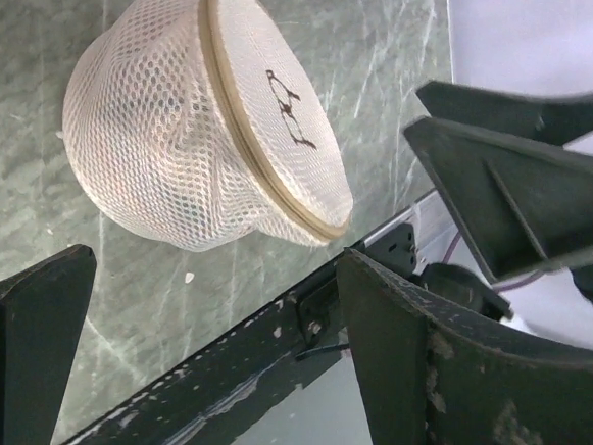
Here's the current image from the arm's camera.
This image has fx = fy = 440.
For alignment with the tan zipper at <327, 233>, would you move the gripper left or right? -> Right
How far to the left or right of where the gripper is pointing is the laundry bag at <201, 144>? -> Left by 0.9 cm
The tan zipper at <327, 233>: still ahead of the fingertips after they advance 12 cm in the direction they face? -> No
